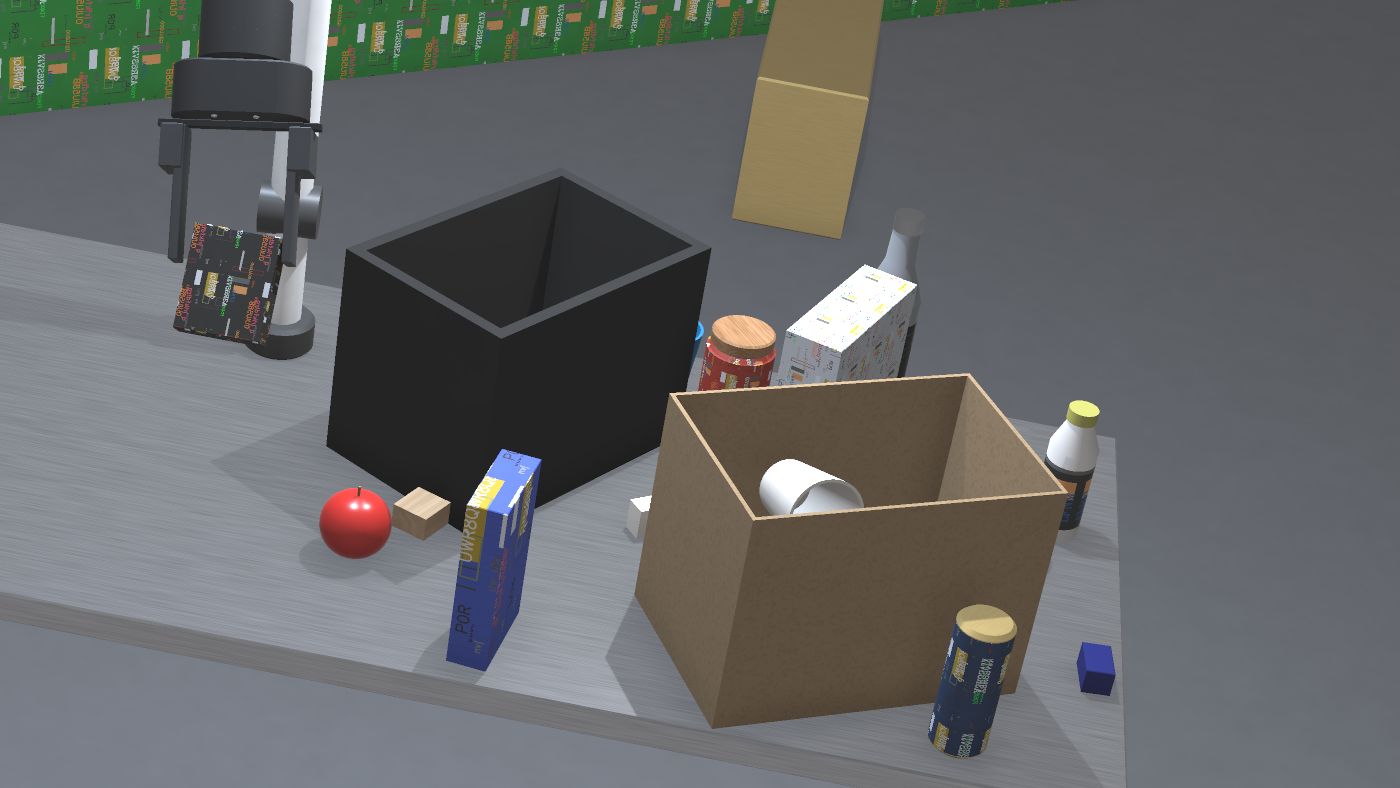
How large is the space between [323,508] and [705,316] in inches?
91.87

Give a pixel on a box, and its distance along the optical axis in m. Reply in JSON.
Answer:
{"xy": [229, 285], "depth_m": 2.204}

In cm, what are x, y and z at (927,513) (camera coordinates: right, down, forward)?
(19.4, 10.2, 235.1)

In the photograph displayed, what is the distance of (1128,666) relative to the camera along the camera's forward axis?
409.8cm

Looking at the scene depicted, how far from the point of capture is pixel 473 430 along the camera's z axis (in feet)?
8.33

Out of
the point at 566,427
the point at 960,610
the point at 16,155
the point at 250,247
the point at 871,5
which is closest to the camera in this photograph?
the point at 250,247

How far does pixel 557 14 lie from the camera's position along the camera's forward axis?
5.59 metres

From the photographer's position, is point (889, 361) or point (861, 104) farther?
point (861, 104)

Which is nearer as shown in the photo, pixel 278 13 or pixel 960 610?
pixel 278 13

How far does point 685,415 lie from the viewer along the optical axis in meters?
2.41

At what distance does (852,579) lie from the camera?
2.36 meters

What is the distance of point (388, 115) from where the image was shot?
5292 mm

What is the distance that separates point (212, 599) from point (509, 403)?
1.057ft

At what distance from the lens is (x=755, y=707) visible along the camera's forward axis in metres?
2.40

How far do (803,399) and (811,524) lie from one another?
210 millimetres

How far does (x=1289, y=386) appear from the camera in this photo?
492.1 centimetres

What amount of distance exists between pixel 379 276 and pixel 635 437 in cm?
33.1

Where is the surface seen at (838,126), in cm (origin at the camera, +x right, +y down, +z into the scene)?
(25.2, -48.7, 502.0)
